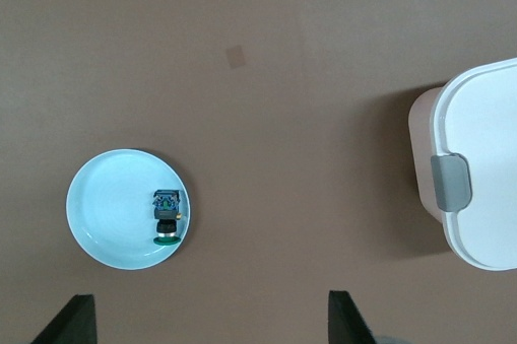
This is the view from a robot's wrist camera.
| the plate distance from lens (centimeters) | 59 |
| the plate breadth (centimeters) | 18 |
